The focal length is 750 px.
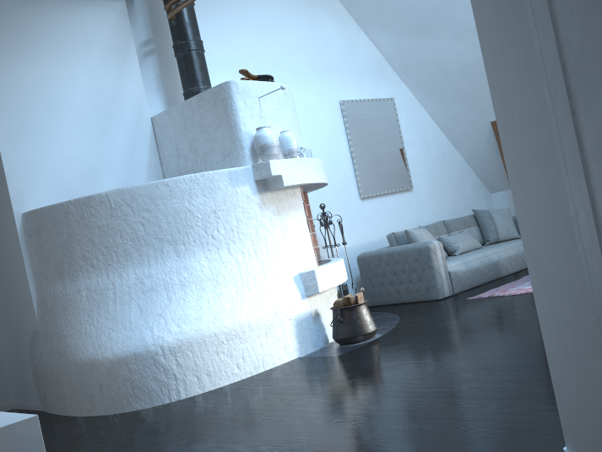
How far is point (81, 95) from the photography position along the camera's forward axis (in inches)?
258

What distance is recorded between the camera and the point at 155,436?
437 cm

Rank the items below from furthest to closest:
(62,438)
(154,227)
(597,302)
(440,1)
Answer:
1. (440,1)
2. (154,227)
3. (62,438)
4. (597,302)

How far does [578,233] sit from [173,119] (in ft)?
17.4

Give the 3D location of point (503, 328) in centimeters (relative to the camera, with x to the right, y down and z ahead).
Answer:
(145, 73, 528)

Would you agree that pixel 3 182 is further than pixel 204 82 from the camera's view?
No

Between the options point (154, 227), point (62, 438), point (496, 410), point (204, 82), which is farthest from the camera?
point (204, 82)

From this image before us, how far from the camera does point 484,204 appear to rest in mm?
10530

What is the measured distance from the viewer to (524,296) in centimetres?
659

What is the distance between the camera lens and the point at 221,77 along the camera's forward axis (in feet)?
25.6

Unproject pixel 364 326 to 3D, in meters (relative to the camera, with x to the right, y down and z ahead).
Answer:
(0.52, 0.82, 6.08)

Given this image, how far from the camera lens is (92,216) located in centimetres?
577

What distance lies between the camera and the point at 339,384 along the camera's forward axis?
4.63 meters

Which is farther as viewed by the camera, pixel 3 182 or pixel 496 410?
pixel 3 182

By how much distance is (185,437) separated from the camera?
13.7 feet

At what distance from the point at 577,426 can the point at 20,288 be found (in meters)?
4.96

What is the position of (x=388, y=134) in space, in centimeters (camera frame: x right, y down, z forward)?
(110, -114, 935)

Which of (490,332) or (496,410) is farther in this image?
(490,332)

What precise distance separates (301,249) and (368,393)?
228cm

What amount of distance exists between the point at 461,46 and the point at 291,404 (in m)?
5.83

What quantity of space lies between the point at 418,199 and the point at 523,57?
24.9 ft

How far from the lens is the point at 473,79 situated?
9.19 m

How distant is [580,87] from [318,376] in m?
3.71
